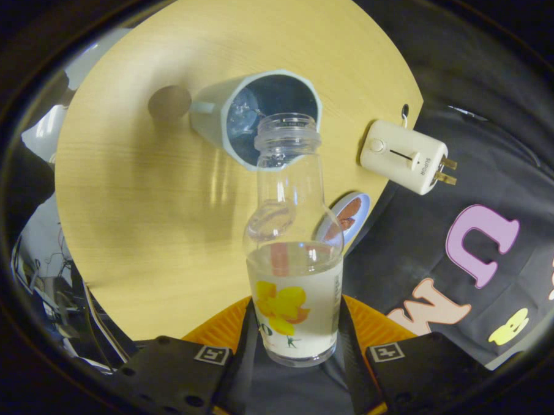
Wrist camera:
**At which pixel can you see the cup, and how far away, in millimeters? (Use 'NOT_FOUND' if it's out of view.)**
[256, 117], 221mm

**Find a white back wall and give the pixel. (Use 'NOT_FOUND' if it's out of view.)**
NOT_FOUND

**i need the depth for the point at [332, 279]
(Unit: millimeters)**
101mm

**The point at [159, 225] — depth in millimeters?**
246mm

